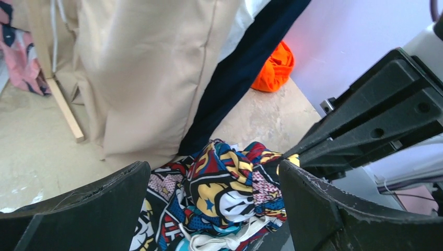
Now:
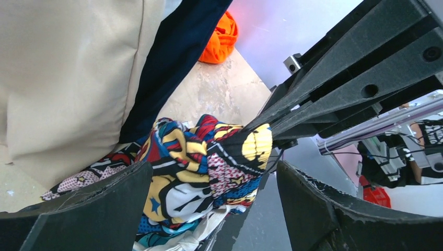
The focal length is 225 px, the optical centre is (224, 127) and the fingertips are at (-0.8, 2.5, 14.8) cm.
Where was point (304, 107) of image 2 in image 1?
[325, 143]
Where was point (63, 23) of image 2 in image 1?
[154, 66]
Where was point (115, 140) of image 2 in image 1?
[175, 151]
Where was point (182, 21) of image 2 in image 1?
[236, 60]
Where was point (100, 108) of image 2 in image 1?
[168, 124]
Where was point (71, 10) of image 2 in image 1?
[160, 58]
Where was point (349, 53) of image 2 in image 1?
[360, 104]
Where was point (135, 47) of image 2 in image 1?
[196, 84]
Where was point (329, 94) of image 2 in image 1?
[344, 134]
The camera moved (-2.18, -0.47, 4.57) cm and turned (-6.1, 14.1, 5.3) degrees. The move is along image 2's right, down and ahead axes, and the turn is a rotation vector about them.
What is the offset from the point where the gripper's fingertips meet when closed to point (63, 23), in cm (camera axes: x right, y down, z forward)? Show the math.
Same point in image 1: (154, 66)
Lens distortion: small
Corrected for the turn = (154, 66) rotated by (6.1, -14.1, -5.3) degrees = (75, 41)
Disparity in y = 41 - 23 = 18 px
Pixels from centre = 41 - 127 = -86 px
Depth = (focal length · move down - pixels from centre · move ahead) / disparity = (225 · (-0.47) - (-86) · 4.57) / 18 = (-105.75 - (-393.02)) / 18 = 287.27 / 18 = 16.0 cm
Right of the camera = (x - centre x) · depth / focal length = (63 - 224) · 16.0 / 225 = -11.4 cm
Down from the camera = (y - centre y) · depth / focal length = (23 - 127) · 16.0 / 225 = -7.4 cm
Offset = (right, down, depth) - fingertips = (-11.4, -7.4, 16.0) - (-0.8, 2.5, 14.8) = (-10.6, -9.9, 1.2) cm
Between the fingers? no
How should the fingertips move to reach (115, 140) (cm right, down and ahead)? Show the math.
Same point in image 1: (175, 151)
Lens distortion: small
Corrected for the turn = (175, 151) rotated by (6.1, -14.1, -5.3) degrees = (115, 135)
Disparity in y = 135 - 140 = -5 px, too small to triangulate
Estimated depth ≈ 33.3 cm
Right of the camera ≈ -16.3 cm
Down from the camera ≈ 2.0 cm
Offset = (right, down, depth) - fingertips = (-16.3, 2.0, 33.3) - (-0.8, 2.5, 14.8) = (-15.5, -0.5, 18.5) cm
Between the fingers? no
